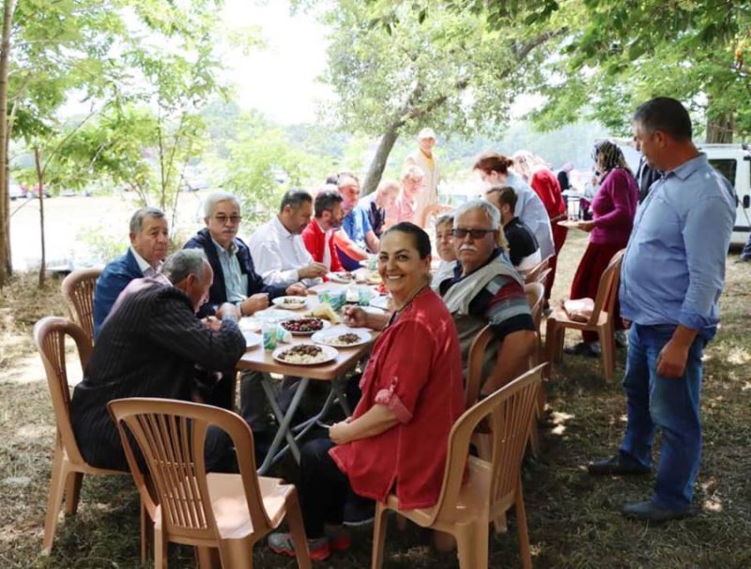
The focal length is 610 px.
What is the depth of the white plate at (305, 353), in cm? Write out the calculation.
Edge pixels: (272, 354), (338, 354)
Actual size ≈ 29.5 cm
Size in the image = 338 - 272 = 66 px
Distance from the camera = focal length · actual size / size in the image = 610 · 29.5 / 66 = 272.7 cm
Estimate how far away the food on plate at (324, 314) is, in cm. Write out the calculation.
Edge pixels: (311, 309), (341, 321)
Actual size ≈ 17.3 cm
Size in the image = √((341 - 311)² + (321 - 309)²) = 32 px
Distance from the camera = focal length · actual size / size in the image = 610 · 17.3 / 32 = 329.8 cm
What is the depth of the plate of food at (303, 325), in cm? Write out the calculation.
Edge pixels: (280, 323), (326, 323)
Actual size ≈ 23.3 cm
Size in the image = 326 - 280 = 46 px
Distance from the camera = focal length · actual size / size in the image = 610 · 23.3 / 46 = 309.0 cm
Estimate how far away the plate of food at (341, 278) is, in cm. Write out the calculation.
Edge pixels: (326, 277), (352, 277)
Actual size ≈ 19.1 cm
Size in the image = 352 - 326 = 26 px
Distance from the camera = focal length · actual size / size in the image = 610 · 19.1 / 26 = 448.1 cm
